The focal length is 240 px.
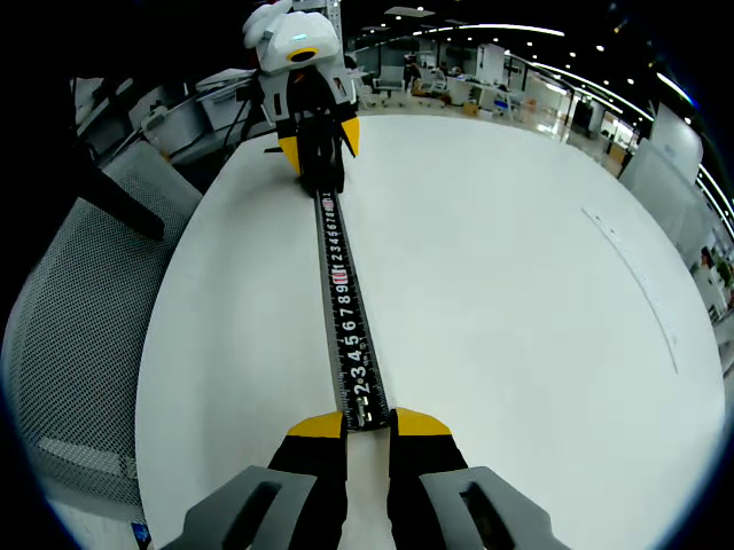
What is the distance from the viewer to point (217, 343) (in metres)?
0.149

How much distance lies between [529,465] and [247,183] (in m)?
0.415

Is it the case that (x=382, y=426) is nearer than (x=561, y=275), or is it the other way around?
(x=382, y=426)

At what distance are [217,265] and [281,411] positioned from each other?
0.479 ft

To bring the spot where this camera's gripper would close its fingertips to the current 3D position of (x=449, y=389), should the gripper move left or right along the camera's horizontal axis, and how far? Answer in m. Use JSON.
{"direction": "right", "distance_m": 0.043}

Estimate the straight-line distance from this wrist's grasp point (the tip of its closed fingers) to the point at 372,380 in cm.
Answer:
1.3

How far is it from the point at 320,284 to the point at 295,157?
170 mm

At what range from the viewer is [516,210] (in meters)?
0.225

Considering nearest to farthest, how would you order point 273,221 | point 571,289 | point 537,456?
point 537,456 → point 571,289 → point 273,221

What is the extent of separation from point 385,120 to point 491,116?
3.862 meters

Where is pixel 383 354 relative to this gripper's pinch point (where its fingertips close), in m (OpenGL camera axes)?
(0.004, 0.023, -0.019)

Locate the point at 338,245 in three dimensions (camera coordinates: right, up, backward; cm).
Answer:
(-2.5, 3.7, -19.1)

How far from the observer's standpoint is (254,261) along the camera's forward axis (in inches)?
7.50

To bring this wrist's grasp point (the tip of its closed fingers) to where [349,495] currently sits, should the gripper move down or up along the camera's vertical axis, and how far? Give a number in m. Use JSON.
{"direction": "down", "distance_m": 0.049}

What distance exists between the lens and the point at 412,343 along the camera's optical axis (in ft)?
0.485

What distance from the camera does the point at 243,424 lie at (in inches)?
4.68

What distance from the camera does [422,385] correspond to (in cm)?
13.3

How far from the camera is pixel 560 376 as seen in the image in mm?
126

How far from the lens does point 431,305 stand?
0.534ft

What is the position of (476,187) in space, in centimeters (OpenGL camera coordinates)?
(12.4, 12.2, -24.6)

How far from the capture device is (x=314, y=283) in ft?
0.575

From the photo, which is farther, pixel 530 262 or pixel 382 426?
pixel 530 262

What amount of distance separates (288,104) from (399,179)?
0.514 feet

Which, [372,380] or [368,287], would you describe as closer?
[372,380]

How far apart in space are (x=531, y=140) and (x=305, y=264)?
572 millimetres

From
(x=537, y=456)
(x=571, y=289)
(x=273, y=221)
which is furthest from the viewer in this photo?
(x=273, y=221)

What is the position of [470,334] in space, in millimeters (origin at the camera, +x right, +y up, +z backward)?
(66, -28, -150)
